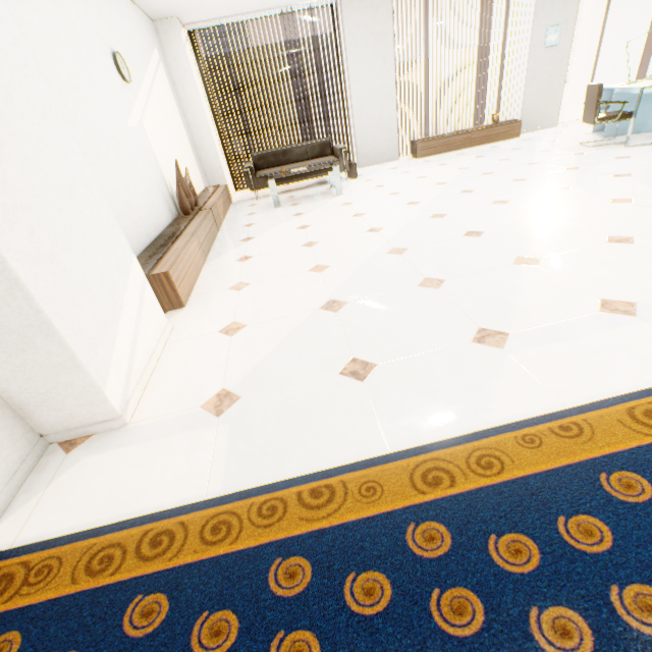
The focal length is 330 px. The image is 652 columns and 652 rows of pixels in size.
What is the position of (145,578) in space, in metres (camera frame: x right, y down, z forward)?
(-0.59, 0.82, 1.07)

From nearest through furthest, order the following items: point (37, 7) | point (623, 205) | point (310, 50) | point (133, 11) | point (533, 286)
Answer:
1. point (533, 286)
2. point (37, 7)
3. point (623, 205)
4. point (133, 11)
5. point (310, 50)

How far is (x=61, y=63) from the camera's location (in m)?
2.59

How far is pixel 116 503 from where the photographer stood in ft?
4.34

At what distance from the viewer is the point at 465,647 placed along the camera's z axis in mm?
811

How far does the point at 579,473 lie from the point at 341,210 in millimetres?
4237

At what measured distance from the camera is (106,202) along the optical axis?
2014 mm

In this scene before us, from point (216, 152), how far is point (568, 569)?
7761mm

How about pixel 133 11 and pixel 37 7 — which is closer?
pixel 37 7

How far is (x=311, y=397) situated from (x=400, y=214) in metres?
3.12

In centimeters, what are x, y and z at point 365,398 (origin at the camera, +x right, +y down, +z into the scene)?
(19, 35, 157)

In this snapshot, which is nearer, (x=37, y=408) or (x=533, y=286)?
(x=37, y=408)

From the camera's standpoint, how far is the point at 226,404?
170cm

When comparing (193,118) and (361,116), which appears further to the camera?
(361,116)

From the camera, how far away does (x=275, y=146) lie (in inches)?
2229

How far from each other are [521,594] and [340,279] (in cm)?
221

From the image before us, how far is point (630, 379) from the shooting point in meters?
1.41

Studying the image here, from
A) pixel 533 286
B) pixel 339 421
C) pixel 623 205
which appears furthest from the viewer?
pixel 623 205

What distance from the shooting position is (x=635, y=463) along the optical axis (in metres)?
1.11

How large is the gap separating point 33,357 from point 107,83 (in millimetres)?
3357

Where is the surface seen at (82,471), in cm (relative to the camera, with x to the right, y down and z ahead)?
(-112, 67, 150)

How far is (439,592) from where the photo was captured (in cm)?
91

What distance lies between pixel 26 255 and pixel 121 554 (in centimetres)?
121
